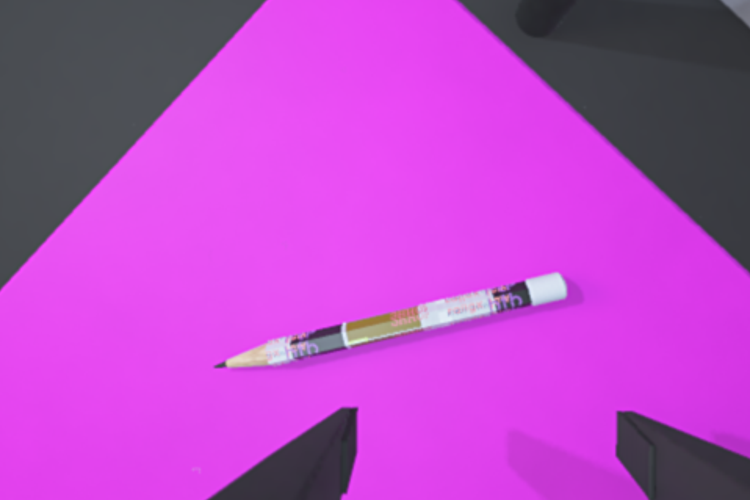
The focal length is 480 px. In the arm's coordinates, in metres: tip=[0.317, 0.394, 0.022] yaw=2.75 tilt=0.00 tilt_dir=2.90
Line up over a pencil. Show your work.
Pencil: at (403, 322)
Where the gripper would land: (466, 366)
Error right in the image: about -0.026 m
Error up in the image: about 0.021 m
Image right, in the arm's axes = (cos(yaw), sin(yaw)) = (cos(2.75), sin(2.75)) = (-0.924, 0.382)
Image up, in the arm's axes = (-sin(yaw), cos(yaw)) = (-0.382, -0.924)
Move = error right * image right + error up * image up = -0.026 * (-0.924, 0.382) + 0.021 * (-0.382, -0.924) = (0.016, -0.029) m
New position = tip + move = (0.317, 0.394) + (0.016, -0.029) = (0.333, 0.365) m
Length of the move = sqrt(0.016^2 + (-0.029)^2) = 0.033 m
Lined up to begin with (within 0.02 m)? 0.033 >= 0.02, so no
